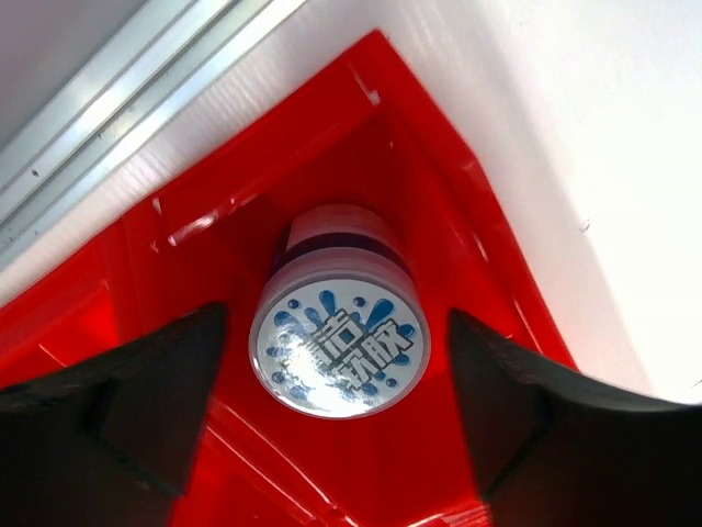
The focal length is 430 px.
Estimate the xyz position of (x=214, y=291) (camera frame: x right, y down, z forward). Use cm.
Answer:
(-5.9, 1.0, 18.5)

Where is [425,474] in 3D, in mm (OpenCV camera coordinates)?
(34, 97, 200)

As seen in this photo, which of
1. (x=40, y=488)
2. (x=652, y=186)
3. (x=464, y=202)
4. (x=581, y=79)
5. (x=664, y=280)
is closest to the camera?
(x=40, y=488)

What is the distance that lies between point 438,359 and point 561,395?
0.563ft

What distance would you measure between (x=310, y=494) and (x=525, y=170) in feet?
0.557

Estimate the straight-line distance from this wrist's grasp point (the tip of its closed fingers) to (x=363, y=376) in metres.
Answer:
0.025

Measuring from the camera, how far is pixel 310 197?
197 mm

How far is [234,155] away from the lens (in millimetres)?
156

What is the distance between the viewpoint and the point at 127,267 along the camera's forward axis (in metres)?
0.160

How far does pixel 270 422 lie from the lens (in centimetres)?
16.9

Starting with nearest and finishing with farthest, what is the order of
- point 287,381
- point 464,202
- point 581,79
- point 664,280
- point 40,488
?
1. point 40,488
2. point 464,202
3. point 287,381
4. point 581,79
5. point 664,280

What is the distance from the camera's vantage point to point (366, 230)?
0.169 meters

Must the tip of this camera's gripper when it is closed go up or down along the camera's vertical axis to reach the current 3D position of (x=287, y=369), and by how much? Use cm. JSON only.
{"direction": "down", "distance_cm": 1.9}

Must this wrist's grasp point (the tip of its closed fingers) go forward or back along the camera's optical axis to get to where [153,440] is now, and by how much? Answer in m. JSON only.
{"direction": "back", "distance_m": 0.051}

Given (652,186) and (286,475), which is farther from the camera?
(652,186)

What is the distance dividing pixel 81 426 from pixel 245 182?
0.325 ft

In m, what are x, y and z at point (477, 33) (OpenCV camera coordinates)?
(0.051, -0.094, 0.171)

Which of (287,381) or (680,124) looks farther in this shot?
(680,124)

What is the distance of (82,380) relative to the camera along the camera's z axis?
8.0 cm

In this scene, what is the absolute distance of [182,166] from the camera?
0.194 m

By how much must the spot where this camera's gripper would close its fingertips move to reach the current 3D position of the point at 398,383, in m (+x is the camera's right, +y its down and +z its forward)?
(0.024, 0.026, 0.008)

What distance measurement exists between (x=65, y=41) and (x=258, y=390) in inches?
6.25

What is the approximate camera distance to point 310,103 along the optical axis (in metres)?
0.147

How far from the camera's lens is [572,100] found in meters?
0.184

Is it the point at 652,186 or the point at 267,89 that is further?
the point at 652,186

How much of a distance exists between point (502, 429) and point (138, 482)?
0.080 meters
